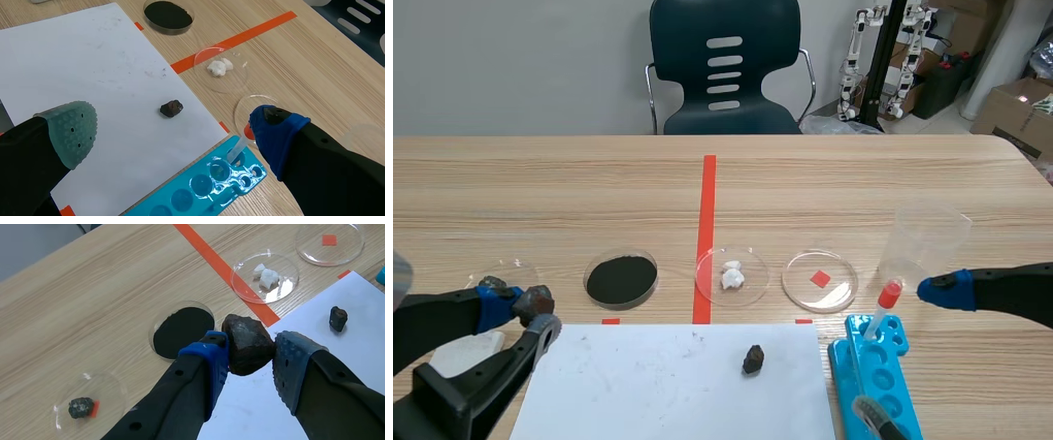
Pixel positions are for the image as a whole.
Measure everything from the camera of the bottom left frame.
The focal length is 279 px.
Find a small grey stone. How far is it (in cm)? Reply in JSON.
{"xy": [82, 407], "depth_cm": 31.7}
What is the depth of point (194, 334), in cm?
35.3
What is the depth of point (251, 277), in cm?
38.5
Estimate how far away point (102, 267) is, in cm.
46.1
